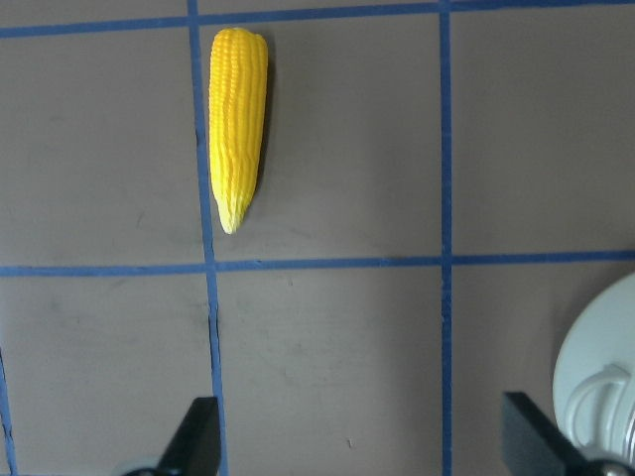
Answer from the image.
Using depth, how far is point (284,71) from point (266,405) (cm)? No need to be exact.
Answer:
roughly 34 cm
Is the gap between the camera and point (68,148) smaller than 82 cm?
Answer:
yes
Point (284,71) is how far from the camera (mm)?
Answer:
446 mm or so.
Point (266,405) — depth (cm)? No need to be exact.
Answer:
The camera is 49 cm from point (266,405).
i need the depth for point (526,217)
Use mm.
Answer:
That's 451 mm.
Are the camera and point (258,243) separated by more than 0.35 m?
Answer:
yes
